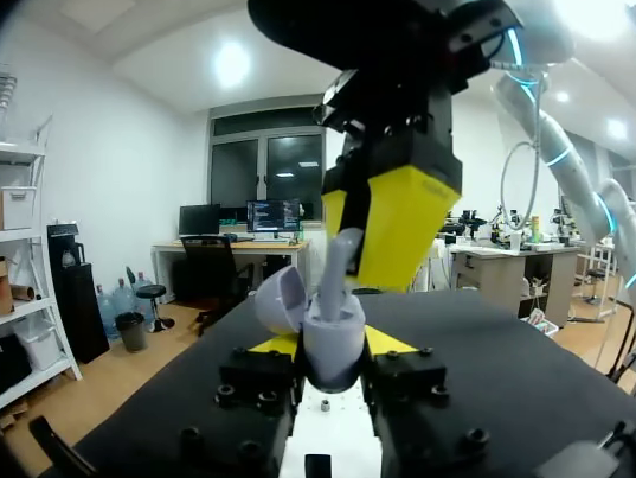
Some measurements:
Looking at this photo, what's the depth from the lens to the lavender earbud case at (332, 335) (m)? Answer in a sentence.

The camera sees the lavender earbud case at (332, 335) at a depth of 0.086 m.

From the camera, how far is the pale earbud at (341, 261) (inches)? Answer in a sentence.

The pale earbud at (341, 261) sits 3.4 in from the camera.

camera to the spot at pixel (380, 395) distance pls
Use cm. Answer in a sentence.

The distance from the camera to the spot at pixel (380, 395) is 6.9 cm.

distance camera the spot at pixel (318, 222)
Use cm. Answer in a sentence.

From the lens, the spot at pixel (318, 222) is about 302.6 cm away.

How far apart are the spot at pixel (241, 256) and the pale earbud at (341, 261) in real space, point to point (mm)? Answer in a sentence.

Measured in 3D, the distance from the spot at pixel (241, 256) to the pale earbud at (341, 261) is 2523 mm.

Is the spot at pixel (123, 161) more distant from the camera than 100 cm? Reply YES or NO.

YES.

